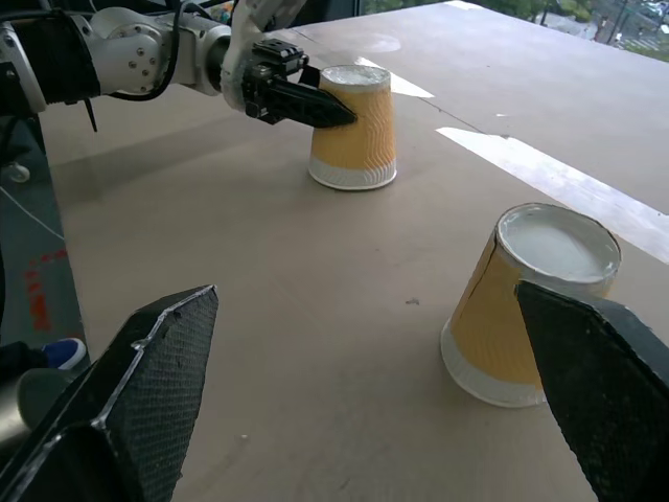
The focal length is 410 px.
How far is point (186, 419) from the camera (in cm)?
8.1
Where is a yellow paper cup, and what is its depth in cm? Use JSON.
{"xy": [547, 245], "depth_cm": 17.6}
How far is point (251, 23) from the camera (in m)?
0.318
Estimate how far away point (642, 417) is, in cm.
6.2
